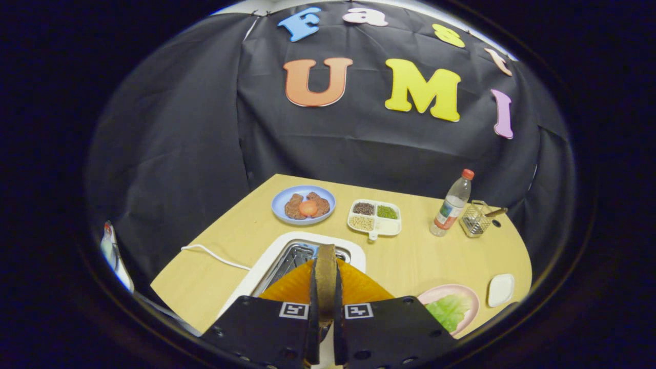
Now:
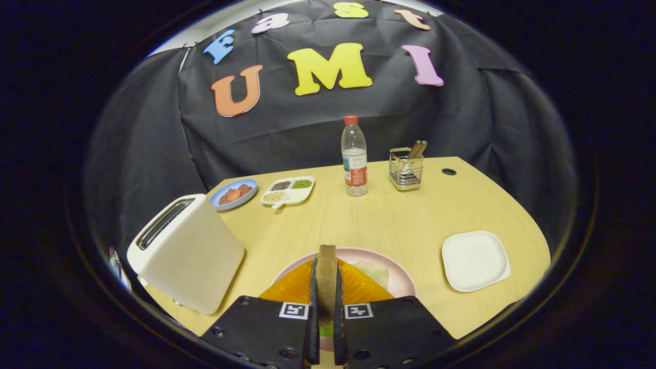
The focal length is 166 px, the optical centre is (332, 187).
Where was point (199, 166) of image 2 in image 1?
[245, 149]
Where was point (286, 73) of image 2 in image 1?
[378, 79]
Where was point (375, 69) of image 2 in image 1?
[464, 106]
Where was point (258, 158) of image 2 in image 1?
[323, 161]
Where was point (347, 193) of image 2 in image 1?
[431, 231]
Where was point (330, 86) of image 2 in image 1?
[421, 110]
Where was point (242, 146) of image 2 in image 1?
[308, 144]
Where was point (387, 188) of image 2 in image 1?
[458, 232]
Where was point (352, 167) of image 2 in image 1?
[451, 215]
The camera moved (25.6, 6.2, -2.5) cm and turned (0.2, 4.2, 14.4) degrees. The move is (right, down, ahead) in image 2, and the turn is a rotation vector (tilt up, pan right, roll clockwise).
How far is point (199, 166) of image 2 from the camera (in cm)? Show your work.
In image 1: (245, 149)
Lens distortion: too large to triangulate
Depth ≈ 76.4 cm
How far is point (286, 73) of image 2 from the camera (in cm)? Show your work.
In image 1: (378, 79)
Lens distortion: too large to triangulate
Depth ≈ 57.7 cm
